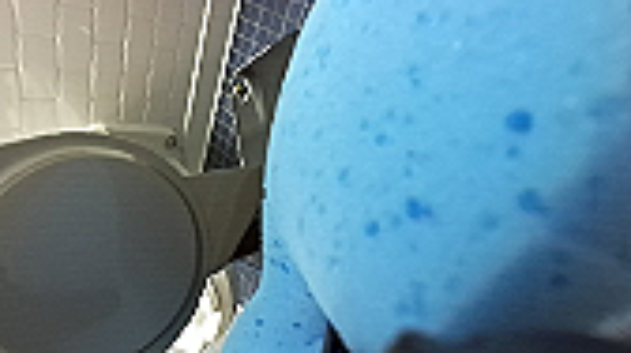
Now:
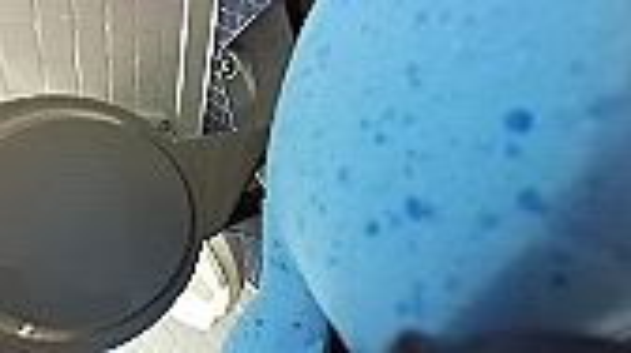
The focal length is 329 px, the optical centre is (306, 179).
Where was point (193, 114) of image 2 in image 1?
[200, 133]
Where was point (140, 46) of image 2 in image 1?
[155, 64]
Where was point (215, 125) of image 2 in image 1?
[222, 145]
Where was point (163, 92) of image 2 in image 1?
[172, 108]
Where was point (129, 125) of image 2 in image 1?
[142, 160]
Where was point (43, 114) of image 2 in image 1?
[66, 149]
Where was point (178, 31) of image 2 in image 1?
[193, 53]
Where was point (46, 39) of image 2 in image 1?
[66, 52]
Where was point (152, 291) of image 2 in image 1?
[152, 328]
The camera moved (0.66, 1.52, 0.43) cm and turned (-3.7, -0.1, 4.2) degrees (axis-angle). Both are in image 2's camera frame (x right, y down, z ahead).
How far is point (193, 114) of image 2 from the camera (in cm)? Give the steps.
Same point in image 1: (200, 133)
Lens distortion: small
Corrected for the turn = (200, 133) rotated by (3.7, 0.1, -4.2) degrees = (196, 119)
Parallax in y = 119 - 114 = 5 px, too small to triangulate
Depth: about 115.7 cm
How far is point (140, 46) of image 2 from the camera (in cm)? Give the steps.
Same point in image 1: (155, 64)
Lens distortion: small
Corrected for the turn = (155, 64) rotated by (3.7, 0.1, -4.2) degrees = (143, 51)
Parallax in y = 51 - 46 = 5 px, too small to triangulate
Depth: about 93.4 cm
